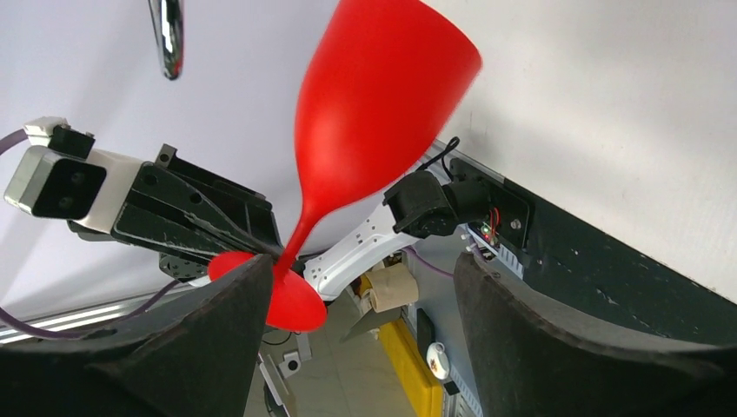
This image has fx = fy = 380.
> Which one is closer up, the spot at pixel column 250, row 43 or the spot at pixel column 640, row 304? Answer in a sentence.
The spot at pixel column 640, row 304 sits closer.
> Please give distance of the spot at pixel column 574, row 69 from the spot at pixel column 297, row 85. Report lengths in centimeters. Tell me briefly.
About 49.2 cm, straight-line.
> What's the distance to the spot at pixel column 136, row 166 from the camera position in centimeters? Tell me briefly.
Around 27.0 cm.
